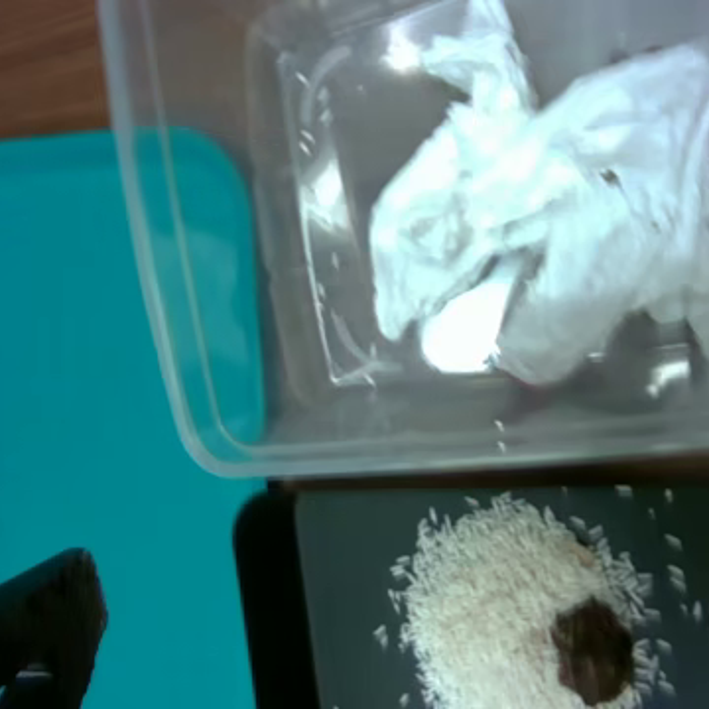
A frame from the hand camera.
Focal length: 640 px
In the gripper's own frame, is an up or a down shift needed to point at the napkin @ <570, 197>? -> Up.
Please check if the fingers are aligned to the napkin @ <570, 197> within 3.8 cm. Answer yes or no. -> No.
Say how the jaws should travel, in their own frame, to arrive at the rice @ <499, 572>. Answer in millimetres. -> Right by 43 mm / down by 141 mm / forward by 152 mm.
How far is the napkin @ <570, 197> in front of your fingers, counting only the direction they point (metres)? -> 0.153 m.
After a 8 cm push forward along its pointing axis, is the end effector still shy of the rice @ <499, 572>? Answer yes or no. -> Yes.
